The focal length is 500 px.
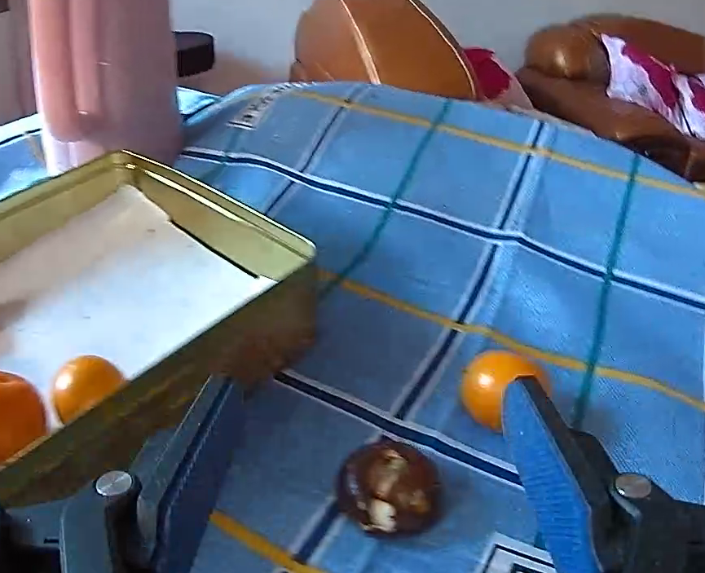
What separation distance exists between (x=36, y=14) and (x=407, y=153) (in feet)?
0.936

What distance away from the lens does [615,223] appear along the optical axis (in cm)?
29.6

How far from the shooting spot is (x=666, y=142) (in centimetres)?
173.8

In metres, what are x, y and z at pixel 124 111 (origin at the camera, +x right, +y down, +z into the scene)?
(-0.186, -0.138, 0.356)

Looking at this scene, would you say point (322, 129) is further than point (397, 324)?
Yes

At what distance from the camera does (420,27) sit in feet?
3.862

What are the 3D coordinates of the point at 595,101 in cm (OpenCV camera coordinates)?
(104.2, -78.3, 186.0)

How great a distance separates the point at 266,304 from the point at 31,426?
11.2cm

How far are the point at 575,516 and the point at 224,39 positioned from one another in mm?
2514

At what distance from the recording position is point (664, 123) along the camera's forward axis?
5.766 ft

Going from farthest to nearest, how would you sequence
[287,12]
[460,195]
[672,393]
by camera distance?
1. [287,12]
2. [460,195]
3. [672,393]

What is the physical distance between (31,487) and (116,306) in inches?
5.35

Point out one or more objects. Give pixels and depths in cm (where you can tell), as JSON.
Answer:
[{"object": "brown fruit", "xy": [388, 487], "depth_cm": 16.7}, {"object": "blue checked cloth", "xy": [690, 280], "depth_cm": 26.6}, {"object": "orange", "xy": [491, 388]}]

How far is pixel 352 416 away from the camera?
0.718ft

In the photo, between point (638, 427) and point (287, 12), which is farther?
point (287, 12)

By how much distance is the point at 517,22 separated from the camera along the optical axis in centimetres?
226.1

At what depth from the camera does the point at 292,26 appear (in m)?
2.174

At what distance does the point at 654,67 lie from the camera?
6.147 feet
